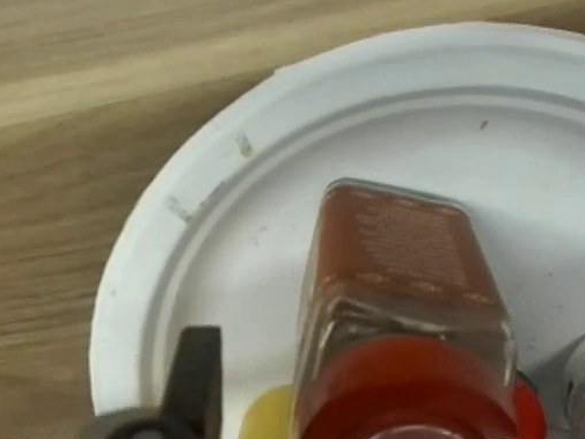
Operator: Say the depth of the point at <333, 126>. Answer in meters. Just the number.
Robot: 0.228
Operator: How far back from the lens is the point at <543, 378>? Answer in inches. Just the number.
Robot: 10.5
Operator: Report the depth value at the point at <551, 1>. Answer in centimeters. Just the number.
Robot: 22.6
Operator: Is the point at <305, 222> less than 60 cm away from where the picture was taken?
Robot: yes
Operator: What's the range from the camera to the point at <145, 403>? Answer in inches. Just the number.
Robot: 10.2
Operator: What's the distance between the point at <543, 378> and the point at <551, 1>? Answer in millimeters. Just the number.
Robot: 115
